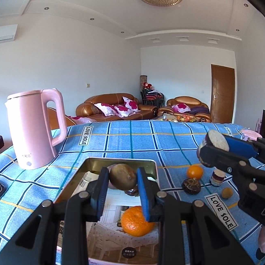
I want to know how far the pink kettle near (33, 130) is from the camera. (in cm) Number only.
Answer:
25.0
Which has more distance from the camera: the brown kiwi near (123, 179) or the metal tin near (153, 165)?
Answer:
metal tin
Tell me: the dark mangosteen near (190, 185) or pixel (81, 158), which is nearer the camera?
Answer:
dark mangosteen near (190, 185)
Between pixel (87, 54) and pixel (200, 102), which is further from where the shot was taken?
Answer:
pixel (200, 102)
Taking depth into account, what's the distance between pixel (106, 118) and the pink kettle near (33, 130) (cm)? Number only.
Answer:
181.6
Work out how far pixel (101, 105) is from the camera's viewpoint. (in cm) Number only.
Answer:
234.8
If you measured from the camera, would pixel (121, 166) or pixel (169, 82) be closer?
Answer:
pixel (121, 166)
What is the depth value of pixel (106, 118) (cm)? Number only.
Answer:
204.4
